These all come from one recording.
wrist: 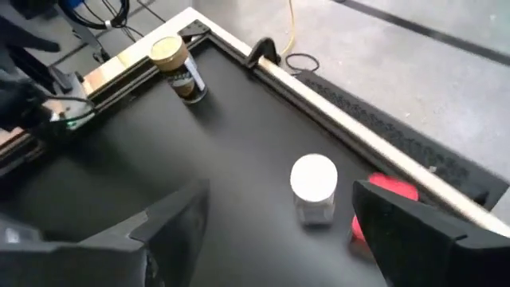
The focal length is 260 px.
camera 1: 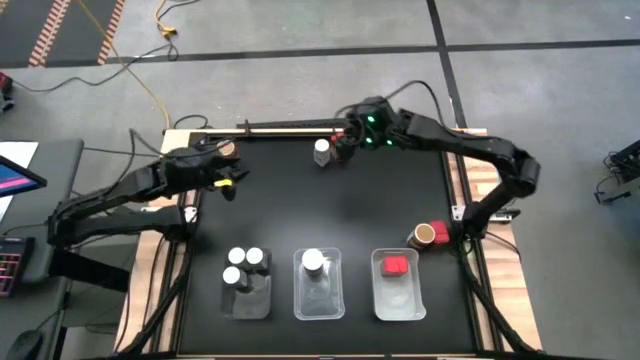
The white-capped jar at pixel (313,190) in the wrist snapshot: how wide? 0.041 m.
